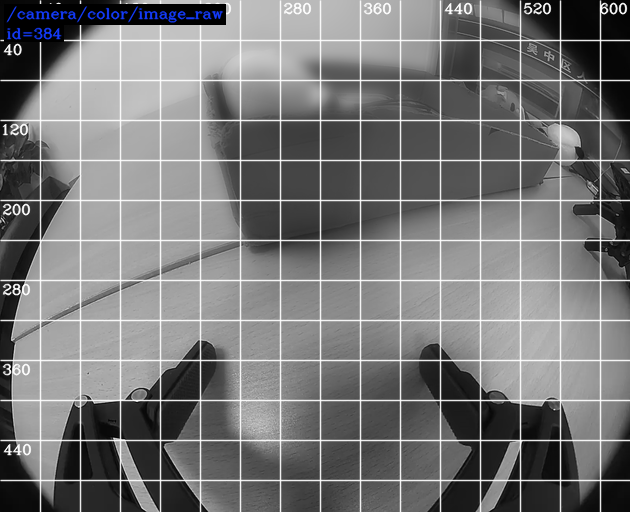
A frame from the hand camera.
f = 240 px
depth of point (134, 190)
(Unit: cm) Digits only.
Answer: 20.6
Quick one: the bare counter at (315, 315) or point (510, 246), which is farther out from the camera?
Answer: point (510, 246)
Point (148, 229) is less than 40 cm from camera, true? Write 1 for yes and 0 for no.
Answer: 1
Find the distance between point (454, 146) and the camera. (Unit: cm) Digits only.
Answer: 11.8
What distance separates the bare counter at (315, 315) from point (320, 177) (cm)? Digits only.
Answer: 7.3
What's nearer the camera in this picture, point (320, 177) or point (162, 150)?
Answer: point (320, 177)
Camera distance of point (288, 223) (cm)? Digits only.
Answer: 14.1
